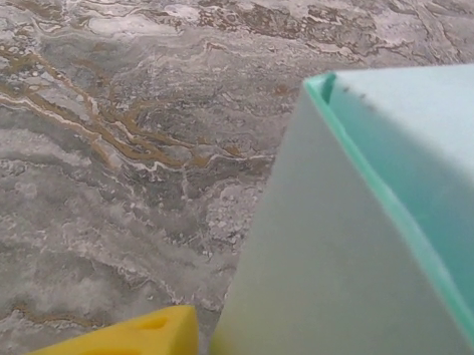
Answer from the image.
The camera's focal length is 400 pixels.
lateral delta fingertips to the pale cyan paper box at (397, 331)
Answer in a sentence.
Measured sideways from the fingers, the position of the pale cyan paper box at (397, 331) is 1.7 centimeters to the right.

